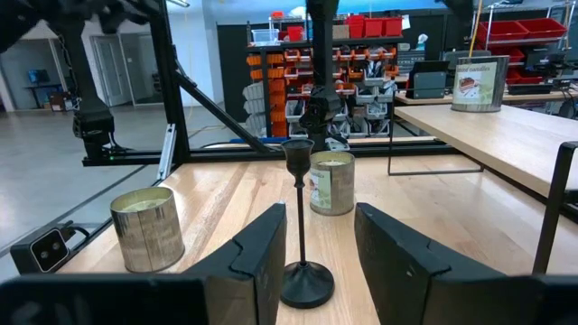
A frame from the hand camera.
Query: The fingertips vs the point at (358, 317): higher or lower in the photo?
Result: Higher.
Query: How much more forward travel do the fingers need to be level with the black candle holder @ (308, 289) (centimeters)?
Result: 15.0 cm.
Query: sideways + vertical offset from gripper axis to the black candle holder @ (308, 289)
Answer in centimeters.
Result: Right by 0.8 cm, down by 18.0 cm.
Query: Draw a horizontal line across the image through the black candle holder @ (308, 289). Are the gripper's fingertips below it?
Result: No.
